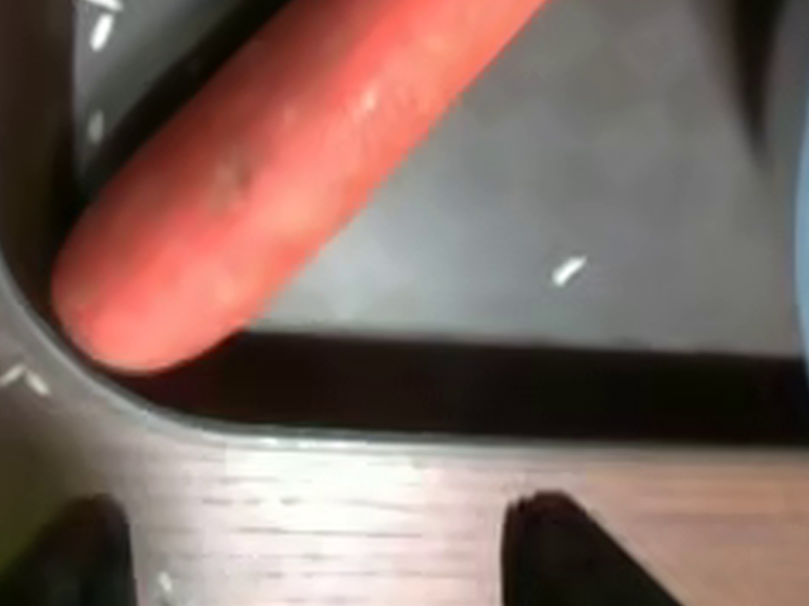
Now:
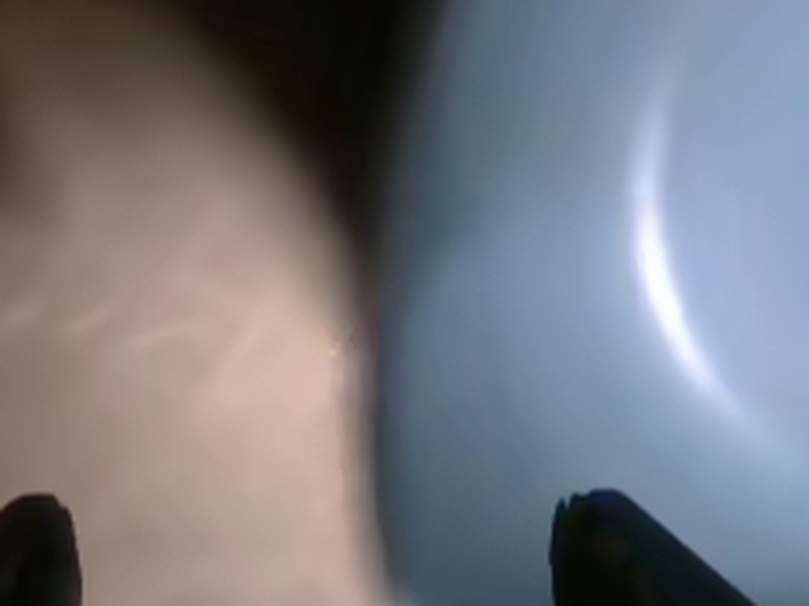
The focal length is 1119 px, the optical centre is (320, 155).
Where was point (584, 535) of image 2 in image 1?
on the gripper
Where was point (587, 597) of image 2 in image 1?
on the gripper
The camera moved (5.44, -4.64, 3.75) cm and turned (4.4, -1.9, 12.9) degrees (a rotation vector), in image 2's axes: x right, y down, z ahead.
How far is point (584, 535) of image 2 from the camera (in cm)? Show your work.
Match in image 1: it moves with the camera, so can't triangulate
Depth by eye ~ 8.8 cm
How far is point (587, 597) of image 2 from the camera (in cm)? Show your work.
Match in image 1: it moves with the camera, so can't triangulate
Depth by eye ~ 8.6 cm
